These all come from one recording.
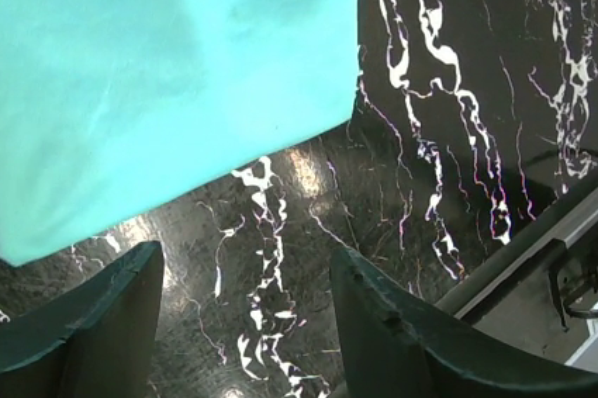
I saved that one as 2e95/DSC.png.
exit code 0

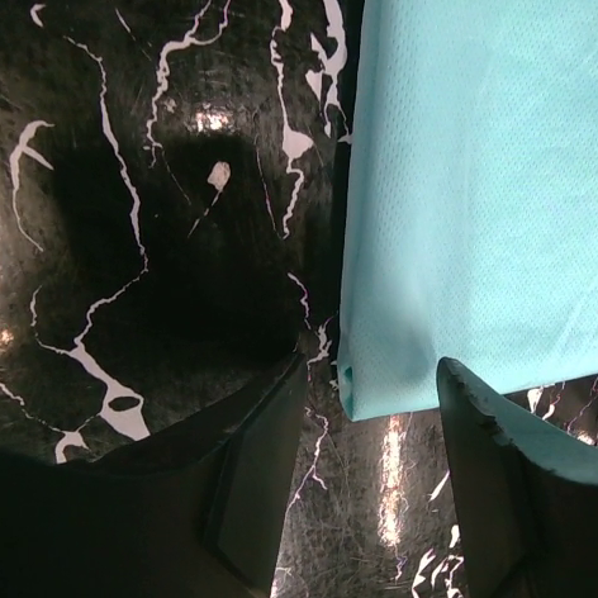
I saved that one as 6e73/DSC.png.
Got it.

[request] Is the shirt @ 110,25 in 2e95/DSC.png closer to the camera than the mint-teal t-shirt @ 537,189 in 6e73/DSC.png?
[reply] no
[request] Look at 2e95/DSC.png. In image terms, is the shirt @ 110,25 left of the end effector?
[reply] yes
